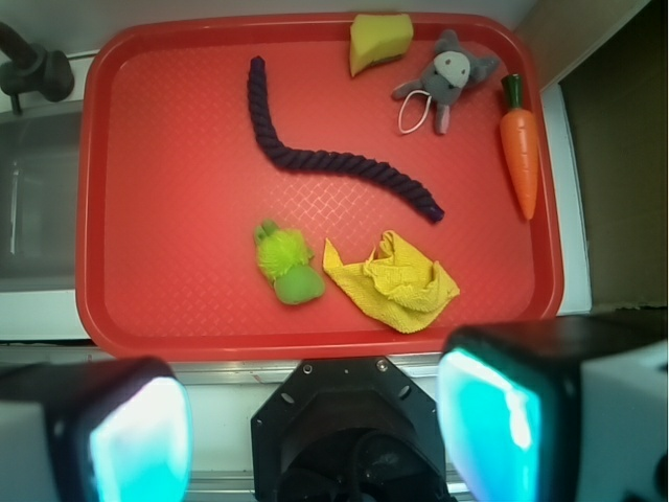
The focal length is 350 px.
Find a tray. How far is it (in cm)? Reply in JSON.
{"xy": [179, 208], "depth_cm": 30.2}
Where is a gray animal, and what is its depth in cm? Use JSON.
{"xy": [450, 78], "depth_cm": 28.5}
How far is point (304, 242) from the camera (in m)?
0.28
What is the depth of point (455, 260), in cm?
30.1
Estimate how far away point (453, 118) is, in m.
0.32
